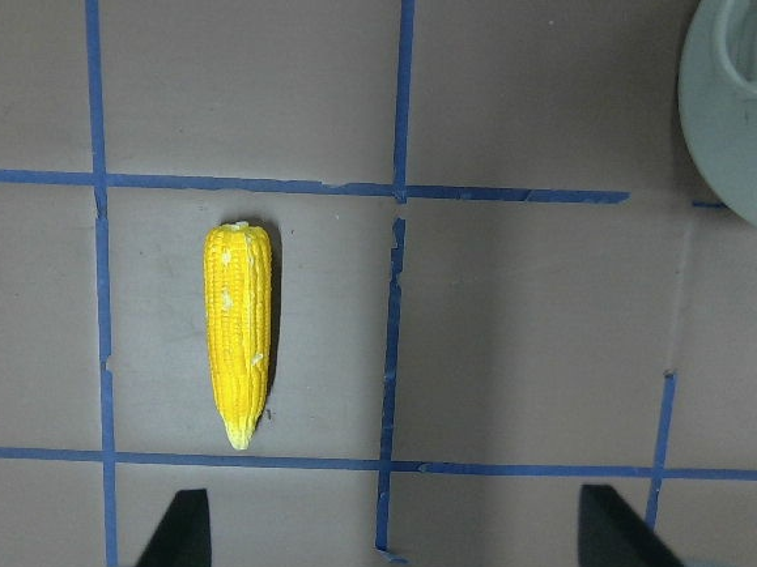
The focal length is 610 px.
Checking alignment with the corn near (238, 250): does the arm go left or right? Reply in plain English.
Compared with the jaws, the corn is off to the left.
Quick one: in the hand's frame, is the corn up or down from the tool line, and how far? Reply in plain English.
In the gripper's frame, the corn sits relative to its pointing line, up or down, at 5.0 centimeters up.
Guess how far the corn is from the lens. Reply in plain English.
Seen from the camera, the corn lies at a depth of 44.3 centimeters.
